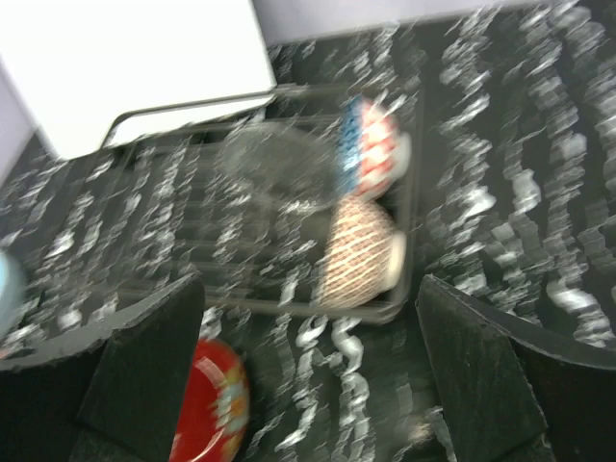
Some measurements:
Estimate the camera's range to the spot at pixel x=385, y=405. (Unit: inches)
14.1
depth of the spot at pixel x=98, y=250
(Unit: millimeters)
560
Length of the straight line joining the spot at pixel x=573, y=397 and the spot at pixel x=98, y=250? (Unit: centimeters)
61.7
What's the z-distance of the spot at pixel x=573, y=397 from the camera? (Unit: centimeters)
6.0
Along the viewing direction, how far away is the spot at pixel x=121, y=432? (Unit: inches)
3.4
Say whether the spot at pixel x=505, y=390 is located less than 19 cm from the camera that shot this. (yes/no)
Yes.
